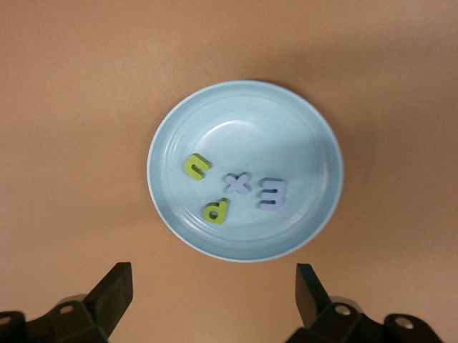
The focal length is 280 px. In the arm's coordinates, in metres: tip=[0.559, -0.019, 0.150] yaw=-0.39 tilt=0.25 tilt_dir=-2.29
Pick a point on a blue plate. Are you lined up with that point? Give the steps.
Blue plate: at (261, 150)
Where the gripper would land: (232, 187)
Error right in the picture ≈ 0.031 m
Error up in the picture ≈ 0.041 m
Picture right, in the arm's axes = (cos(yaw), sin(yaw)) = (cos(-0.39), sin(-0.39)) = (0.925, -0.380)
Picture up, in the arm's axes = (-sin(yaw), cos(yaw)) = (0.380, 0.925)
Move = error right × picture right + error up × picture up = 0.031 × (0.925, -0.380) + 0.041 × (0.380, 0.925) = (0.044, 0.026) m
Goal = tip + move = (0.559, -0.019) + (0.044, 0.026) = (0.603, 0.007) m
Distance to move = √(0.044² + 0.026²) = 0.051 m
Lined up (within 0.02 m)? 0.051 ≥ 0.02, so no
